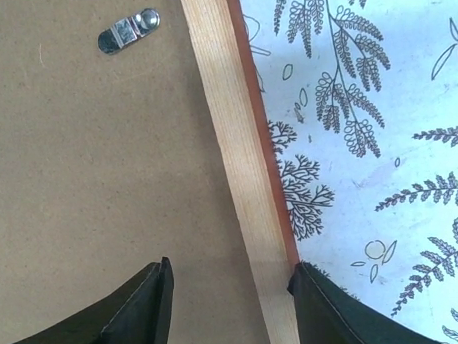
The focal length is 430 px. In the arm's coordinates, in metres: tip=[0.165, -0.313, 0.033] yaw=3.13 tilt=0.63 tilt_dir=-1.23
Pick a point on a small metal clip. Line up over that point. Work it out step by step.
Small metal clip: pixel (127, 31)
Where the gripper would land: (243, 252)
Error right in the image: about -0.039 m
Error up in the image: about 0.079 m
Image right, in the arm's axes = (cos(yaw), sin(yaw)) = (cos(3.13), sin(3.13)) = (-1.000, 0.012)
Image up, in the arm's axes = (-sin(yaw), cos(yaw)) = (-0.012, -1.000)
Move = error right * image right + error up * image up = -0.039 * (-1.000, 0.012) + 0.079 * (-0.012, -1.000) = (0.038, -0.079) m
New position = tip + move = (0.165, -0.313) + (0.038, -0.079) = (0.203, -0.392) m
Length of the move = sqrt(0.038^2 + (-0.079)^2) = 0.088 m
Lined up before moving (within 0.02 m)? 0.088 >= 0.02, so no
